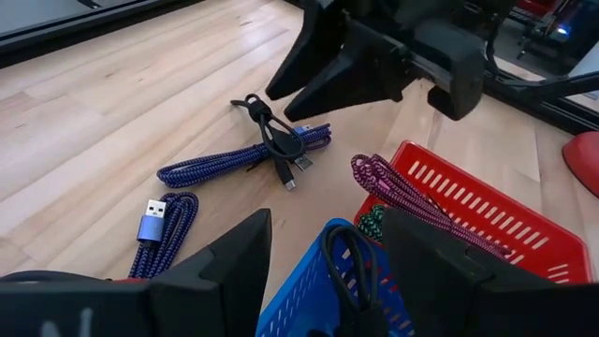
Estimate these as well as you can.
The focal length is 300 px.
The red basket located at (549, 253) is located 21.9 centimeters from the end effector's fingertips.
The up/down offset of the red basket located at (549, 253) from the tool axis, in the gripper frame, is 8.1 centimeters down.
